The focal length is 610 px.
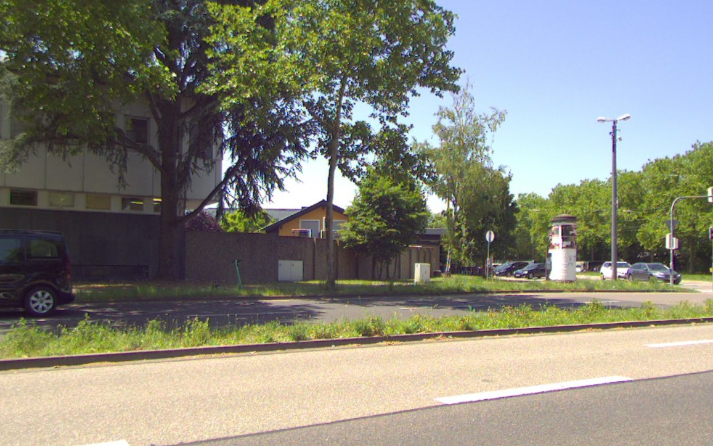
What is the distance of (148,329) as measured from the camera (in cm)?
886

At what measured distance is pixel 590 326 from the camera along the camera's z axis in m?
12.6

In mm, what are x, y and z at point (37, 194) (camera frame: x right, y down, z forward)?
(-13484, -1169, 24725)

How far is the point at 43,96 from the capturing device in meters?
17.6

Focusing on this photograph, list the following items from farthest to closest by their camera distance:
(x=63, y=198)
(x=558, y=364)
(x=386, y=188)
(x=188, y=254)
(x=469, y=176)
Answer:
1. (x=469, y=176)
2. (x=386, y=188)
3. (x=188, y=254)
4. (x=63, y=198)
5. (x=558, y=364)

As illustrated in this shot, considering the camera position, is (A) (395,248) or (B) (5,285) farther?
(A) (395,248)

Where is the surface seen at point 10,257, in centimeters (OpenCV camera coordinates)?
(-713, 68, 1195)

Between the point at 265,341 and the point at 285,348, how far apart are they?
397mm

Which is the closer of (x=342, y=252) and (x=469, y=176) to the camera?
(x=342, y=252)

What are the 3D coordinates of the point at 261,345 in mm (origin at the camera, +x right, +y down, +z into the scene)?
(-1428, 1745, 8909)

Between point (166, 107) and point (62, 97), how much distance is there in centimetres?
979

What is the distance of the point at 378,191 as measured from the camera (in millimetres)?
34209

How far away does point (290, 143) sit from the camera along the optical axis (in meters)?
20.4

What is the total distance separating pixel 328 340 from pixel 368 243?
2529 centimetres

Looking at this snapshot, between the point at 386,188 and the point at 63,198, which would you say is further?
the point at 386,188

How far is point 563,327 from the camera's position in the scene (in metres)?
12.3

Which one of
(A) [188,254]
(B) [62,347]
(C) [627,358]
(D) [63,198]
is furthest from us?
(A) [188,254]

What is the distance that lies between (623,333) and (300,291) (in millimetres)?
10114

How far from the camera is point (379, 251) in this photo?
1398 inches

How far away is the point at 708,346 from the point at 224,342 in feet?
25.1

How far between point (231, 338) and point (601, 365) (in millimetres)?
5083

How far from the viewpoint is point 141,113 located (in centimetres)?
2690

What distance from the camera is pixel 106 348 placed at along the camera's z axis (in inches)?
301
